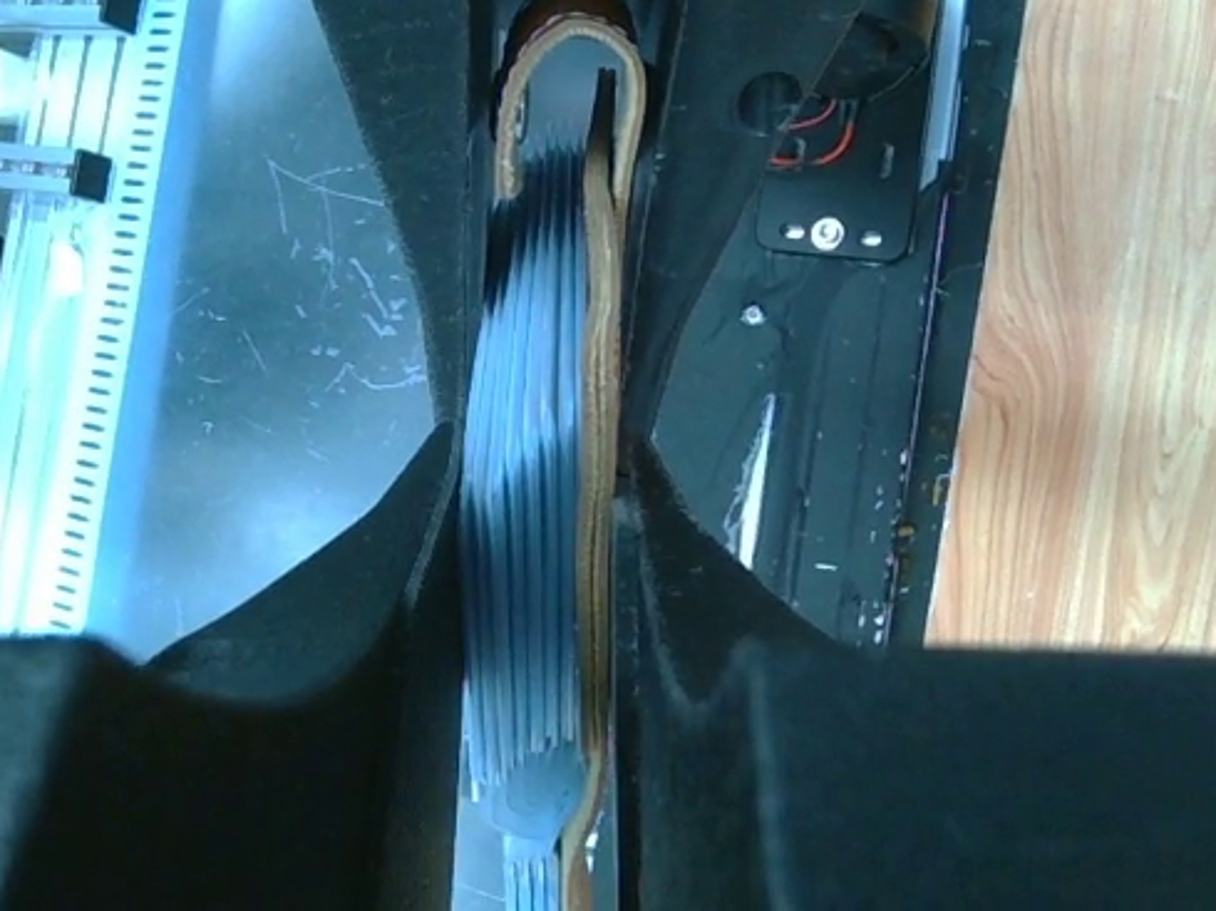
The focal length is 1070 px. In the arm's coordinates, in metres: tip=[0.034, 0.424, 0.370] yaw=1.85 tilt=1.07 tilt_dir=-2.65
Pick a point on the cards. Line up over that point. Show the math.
Cards: at (522, 465)
Where the gripper would land: (877, 472)
Error right in the image ~ 0.008 m (measured parallel to the ground, though from here the point appears left of the landing spot)
Error up in the image ~ -0.002 m
Image right, in the arm's axes = (cos(yaw), sin(yaw)) = (cos(1.85), sin(1.85)) = (-0.276, 0.961)
Image up, in the arm's axes = (-sin(yaw), cos(yaw)) = (-0.961, -0.276)
Move = error right * image right + error up * image up = 0.008 * (-0.276, 0.961) + (-0.002) * (-0.961, -0.276) = (0.000, 0.008) m
Target = tip + move = (0.034, 0.424) + (0.000, 0.008) = (0.034, 0.432) m
Length of the move = sqrt(0.000**2 + 0.008**2) = 0.008 m
Already lined up (within 0.02 m)? 0.008 < 0.02, so yes
